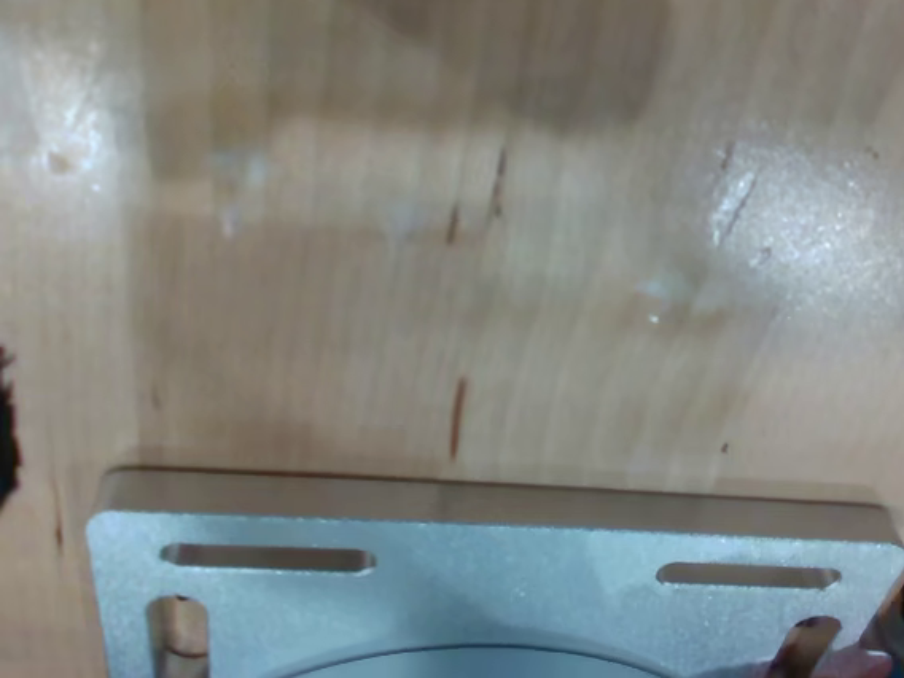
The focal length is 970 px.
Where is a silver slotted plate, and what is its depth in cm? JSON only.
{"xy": [323, 578], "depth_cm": 12.9}
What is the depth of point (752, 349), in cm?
12.0
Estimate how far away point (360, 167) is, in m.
0.10
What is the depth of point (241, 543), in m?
0.12
